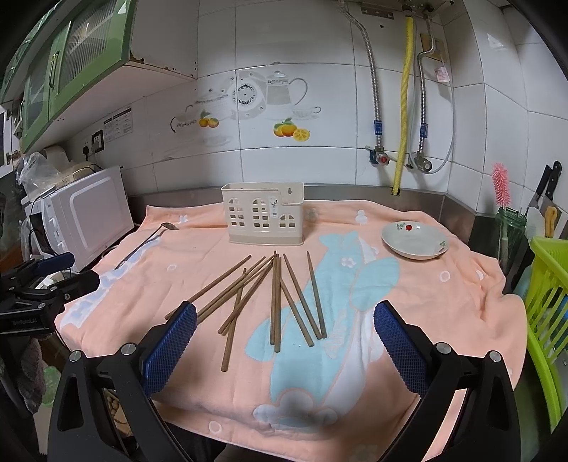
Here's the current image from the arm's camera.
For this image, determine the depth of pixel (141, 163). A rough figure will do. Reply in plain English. From the lens, pixel (141, 163) is about 626 mm away.
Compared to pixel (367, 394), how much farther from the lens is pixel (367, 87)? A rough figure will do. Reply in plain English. The camera's distance to pixel (367, 87) is greater than its distance to pixel (367, 394) by 251 mm.
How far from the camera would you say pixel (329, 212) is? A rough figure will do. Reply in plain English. From where the picture was taken, pixel (329, 212) is about 607 mm away.
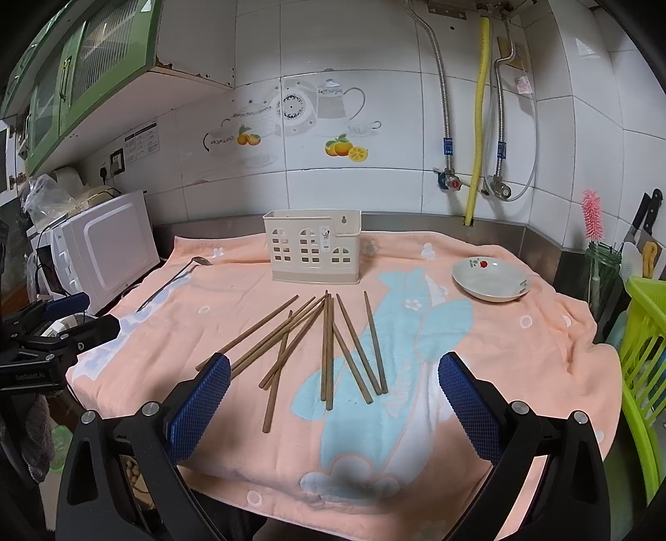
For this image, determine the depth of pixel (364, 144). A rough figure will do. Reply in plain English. From the lens, pixel (364, 144) is about 527 mm away.
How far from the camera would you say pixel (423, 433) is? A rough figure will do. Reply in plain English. From where the picture was taken, pixel (423, 433) is about 231 mm away.
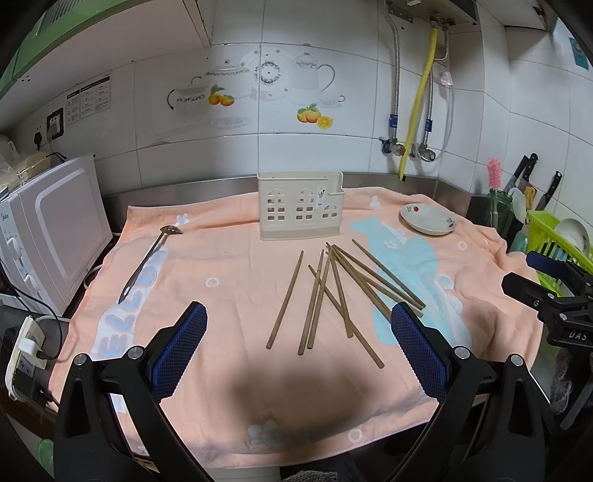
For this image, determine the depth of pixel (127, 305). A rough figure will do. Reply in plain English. From the lens, pixel (127, 305) is about 303 mm away.
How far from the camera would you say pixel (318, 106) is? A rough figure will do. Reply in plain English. From where the picture was taken, pixel (318, 106) is about 525 mm away.
